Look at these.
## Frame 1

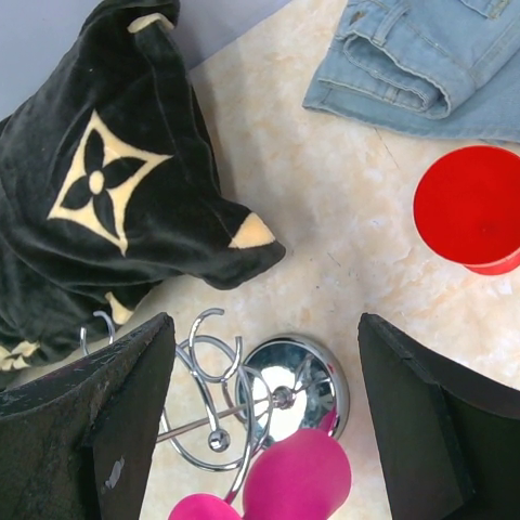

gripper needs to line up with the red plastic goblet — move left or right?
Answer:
right
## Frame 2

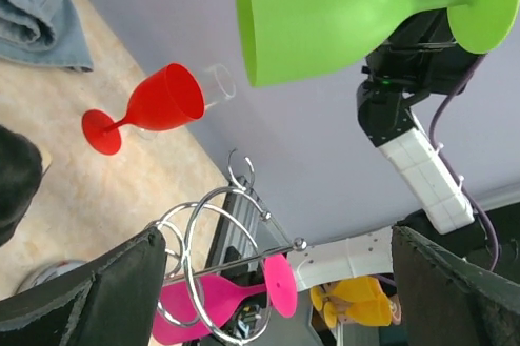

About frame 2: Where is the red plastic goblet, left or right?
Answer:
left
